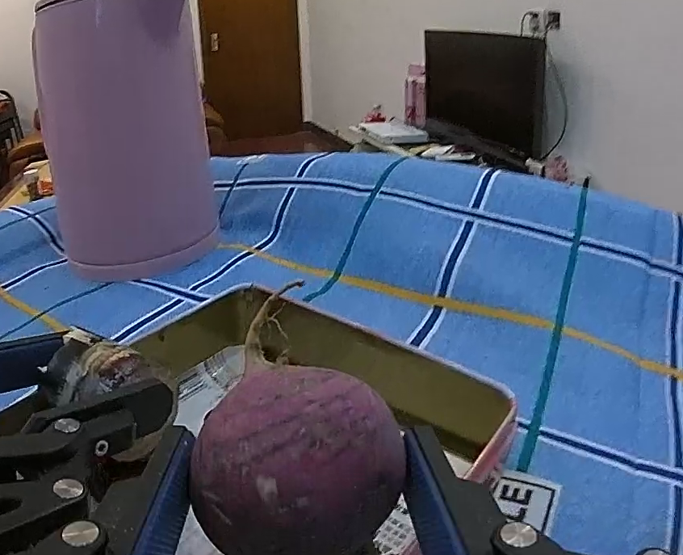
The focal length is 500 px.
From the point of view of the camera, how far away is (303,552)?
0.089 metres

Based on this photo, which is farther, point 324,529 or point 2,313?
point 2,313

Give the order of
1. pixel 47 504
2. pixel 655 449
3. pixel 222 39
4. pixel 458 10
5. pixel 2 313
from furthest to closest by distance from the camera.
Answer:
pixel 222 39 > pixel 458 10 > pixel 2 313 > pixel 655 449 > pixel 47 504

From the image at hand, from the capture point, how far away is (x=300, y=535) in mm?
88

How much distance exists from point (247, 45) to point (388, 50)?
5.662 ft

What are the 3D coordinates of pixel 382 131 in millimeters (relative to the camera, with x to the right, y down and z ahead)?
(198, -685, 2257)

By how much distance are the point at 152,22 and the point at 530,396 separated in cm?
32.6

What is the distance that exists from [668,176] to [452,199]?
49.55 inches

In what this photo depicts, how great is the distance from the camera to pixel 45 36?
280 mm

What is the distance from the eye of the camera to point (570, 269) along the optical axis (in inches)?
11.86

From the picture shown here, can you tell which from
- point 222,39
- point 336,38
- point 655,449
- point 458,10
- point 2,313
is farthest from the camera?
point 222,39

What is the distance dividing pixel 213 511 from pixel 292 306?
14.6 cm

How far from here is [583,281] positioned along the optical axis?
29.3 centimetres

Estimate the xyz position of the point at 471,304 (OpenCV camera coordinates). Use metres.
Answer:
(0.080, 0.016, 0.298)

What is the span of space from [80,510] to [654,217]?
36.7 centimetres

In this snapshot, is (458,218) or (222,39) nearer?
(458,218)

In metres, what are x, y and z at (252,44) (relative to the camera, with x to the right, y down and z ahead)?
(-0.728, -2.021, 3.909)

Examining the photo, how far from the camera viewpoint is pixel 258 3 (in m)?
3.774

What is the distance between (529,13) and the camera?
1.564 metres

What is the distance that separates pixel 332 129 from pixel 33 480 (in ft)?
13.048

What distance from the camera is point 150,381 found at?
0.149m

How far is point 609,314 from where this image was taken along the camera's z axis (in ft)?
0.900

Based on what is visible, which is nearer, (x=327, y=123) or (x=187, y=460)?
(x=187, y=460)
